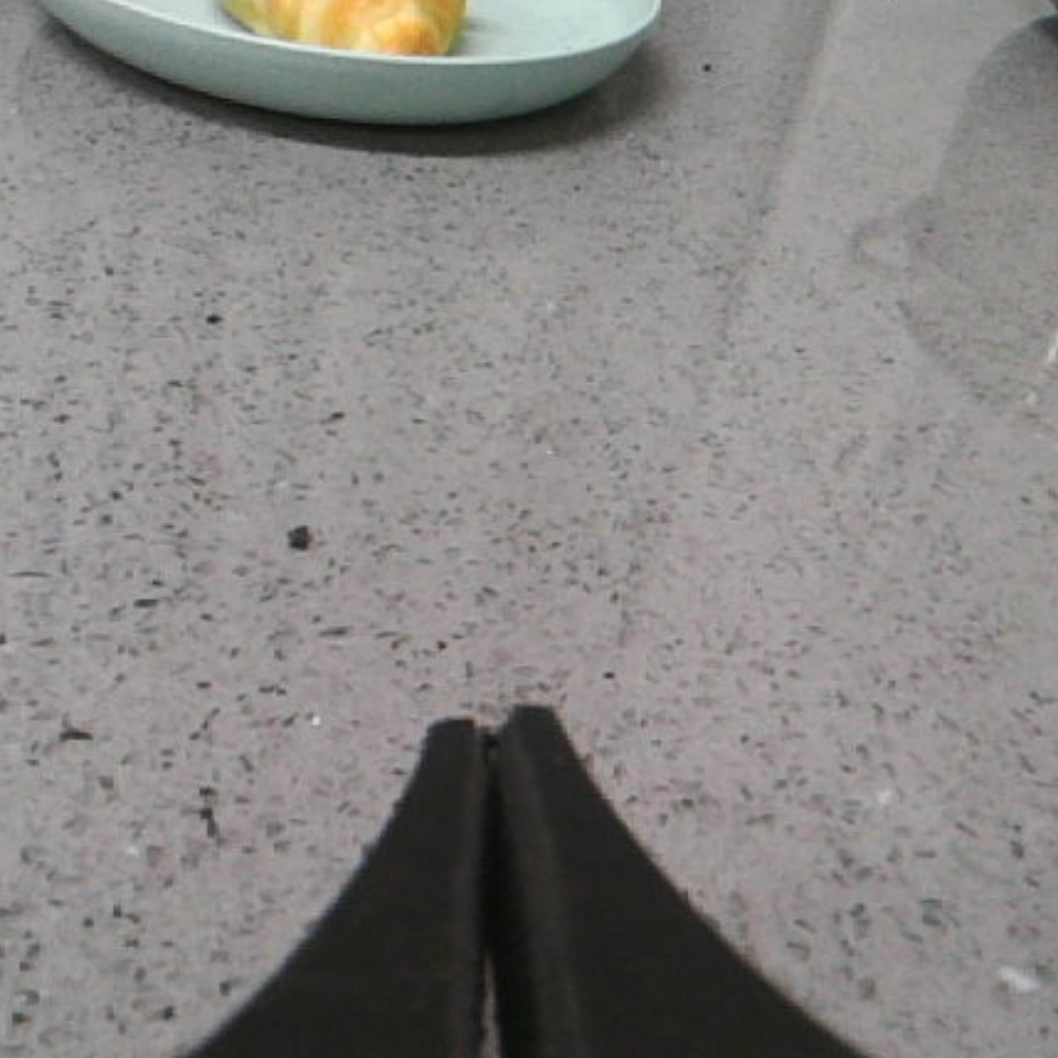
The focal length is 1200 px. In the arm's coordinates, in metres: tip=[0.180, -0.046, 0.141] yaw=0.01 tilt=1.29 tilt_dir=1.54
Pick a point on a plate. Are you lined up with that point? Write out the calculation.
Plate: pixel (538, 23)
Where the gripper would land if lowered vertically: (464, 1018)
Offset right in the picture ≈ 0.024 m
Offset up in the picture ≈ 0.354 m
Picture right, in the arm's axes = (cos(yaw), sin(yaw)) = (cos(0.01), sin(0.01)) = (1.000, 0.010)
Picture up, in the arm's axes = (-sin(yaw), cos(yaw)) = (-0.010, 1.000)
Move = offset right × picture right + offset up × picture up = 0.024 × (1.000, 0.010) + 0.354 × (-0.010, 1.000) = (0.020, 0.354) m
Target = tip + move = (0.180, -0.046) + (0.020, 0.354) = (0.200, 0.308) m
Length of the move = √(0.020² + 0.354²) = 0.355 m
Lined up (within 0.02 m)? 0.355 ≥ 0.02, so no
